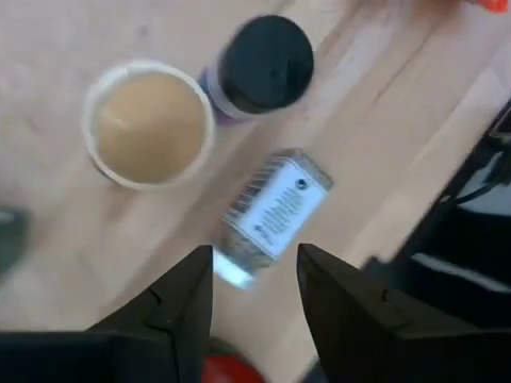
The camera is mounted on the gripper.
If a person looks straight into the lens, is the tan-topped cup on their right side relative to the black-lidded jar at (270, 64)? Yes.
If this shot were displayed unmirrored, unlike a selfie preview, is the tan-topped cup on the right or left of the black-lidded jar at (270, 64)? Left.
